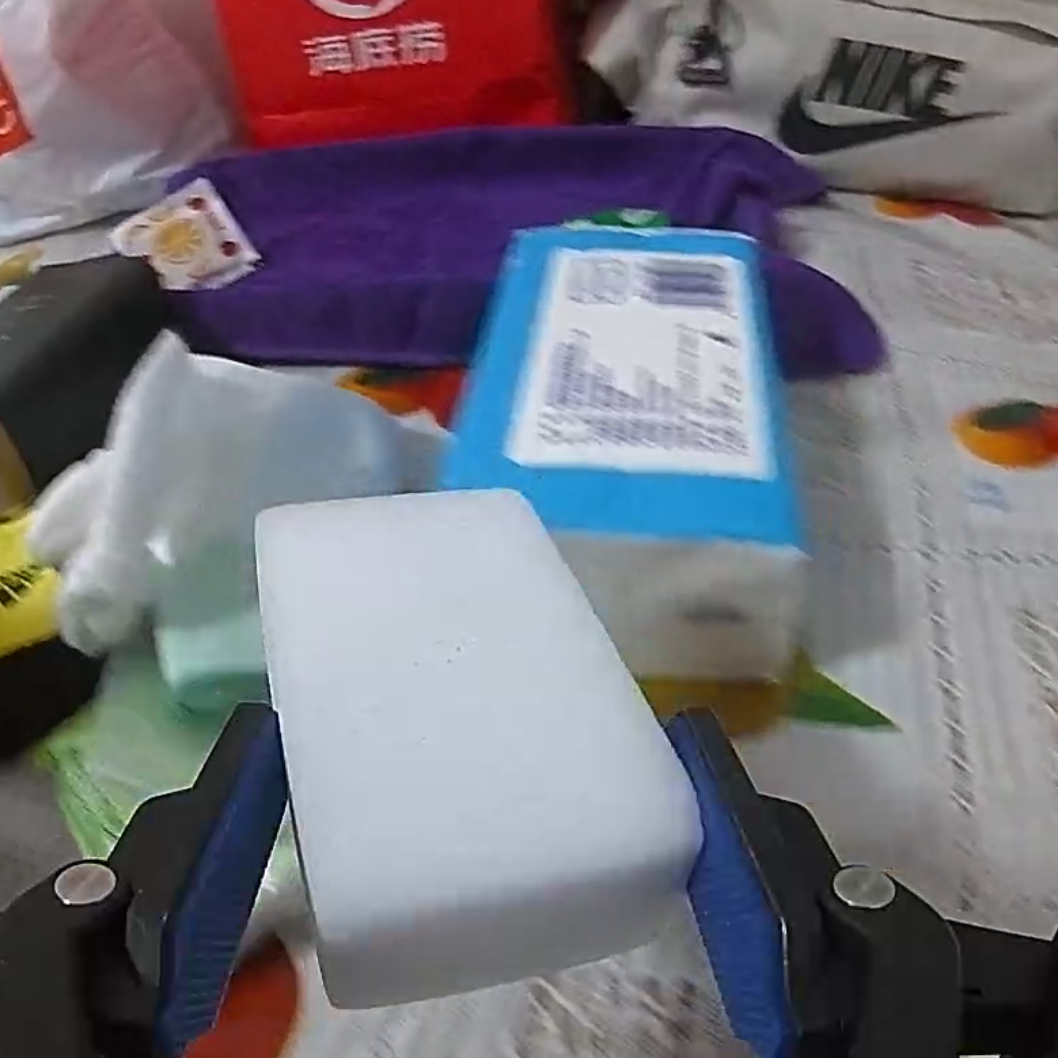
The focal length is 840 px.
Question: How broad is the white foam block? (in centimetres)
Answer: 5.0 centimetres.

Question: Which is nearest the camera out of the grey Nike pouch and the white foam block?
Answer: The white foam block.

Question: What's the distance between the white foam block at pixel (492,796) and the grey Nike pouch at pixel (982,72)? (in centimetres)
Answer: 49.6 centimetres.

